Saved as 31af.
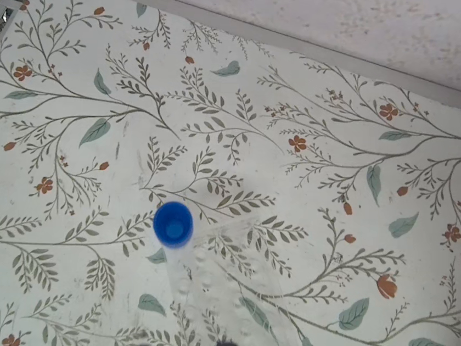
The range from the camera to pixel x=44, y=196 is 293mm.
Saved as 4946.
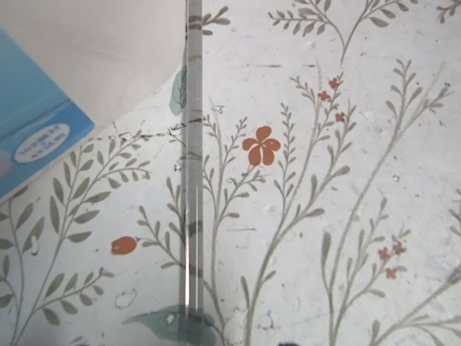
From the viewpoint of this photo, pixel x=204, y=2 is 155mm away.
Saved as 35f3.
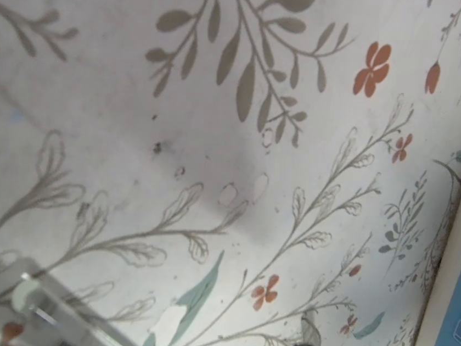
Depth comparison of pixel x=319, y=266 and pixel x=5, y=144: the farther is pixel x=319, y=266.
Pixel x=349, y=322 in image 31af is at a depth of 300mm.
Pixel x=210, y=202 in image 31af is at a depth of 311mm.
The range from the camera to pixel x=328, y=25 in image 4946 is 154mm.
